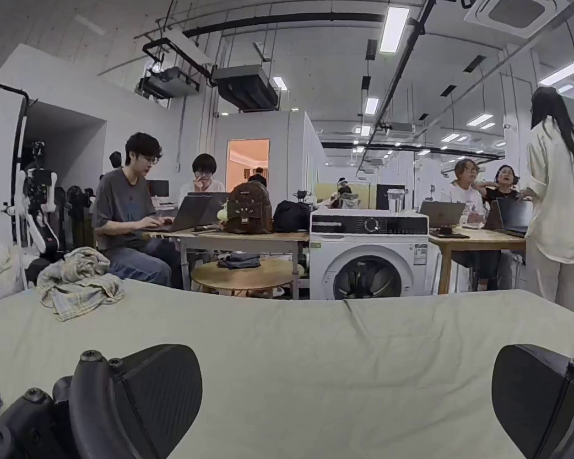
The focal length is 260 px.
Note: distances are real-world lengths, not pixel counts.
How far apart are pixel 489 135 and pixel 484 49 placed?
2.688m

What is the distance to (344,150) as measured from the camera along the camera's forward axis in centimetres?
744.3

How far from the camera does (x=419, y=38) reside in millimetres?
4593

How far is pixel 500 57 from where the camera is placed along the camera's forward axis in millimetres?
4081

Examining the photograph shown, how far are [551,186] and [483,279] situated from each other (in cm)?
111.5

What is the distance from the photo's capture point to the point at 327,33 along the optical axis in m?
5.011

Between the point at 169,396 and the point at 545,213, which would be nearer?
the point at 169,396

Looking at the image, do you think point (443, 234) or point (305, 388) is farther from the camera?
point (443, 234)

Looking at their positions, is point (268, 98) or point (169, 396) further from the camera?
point (268, 98)

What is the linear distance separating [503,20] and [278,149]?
5.256 m

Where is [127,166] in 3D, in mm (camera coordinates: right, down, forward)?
(-1060, -385, 1502)

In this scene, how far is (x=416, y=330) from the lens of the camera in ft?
1.909

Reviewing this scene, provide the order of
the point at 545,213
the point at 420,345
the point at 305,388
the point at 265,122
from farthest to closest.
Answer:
the point at 265,122
the point at 545,213
the point at 420,345
the point at 305,388

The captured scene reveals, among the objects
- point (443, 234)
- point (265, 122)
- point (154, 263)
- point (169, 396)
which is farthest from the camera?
point (265, 122)

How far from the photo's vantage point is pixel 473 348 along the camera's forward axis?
0.440 metres

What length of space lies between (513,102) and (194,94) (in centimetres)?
785.4

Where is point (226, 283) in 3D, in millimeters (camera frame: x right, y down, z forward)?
(-361, 317, 1507)

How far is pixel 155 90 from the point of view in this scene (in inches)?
197.83

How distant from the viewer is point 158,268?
4.530 ft

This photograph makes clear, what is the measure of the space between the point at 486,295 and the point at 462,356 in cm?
45.6

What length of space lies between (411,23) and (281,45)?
12.407ft

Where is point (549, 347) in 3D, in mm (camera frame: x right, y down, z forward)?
(584, 294, 341)

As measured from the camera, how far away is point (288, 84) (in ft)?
22.626
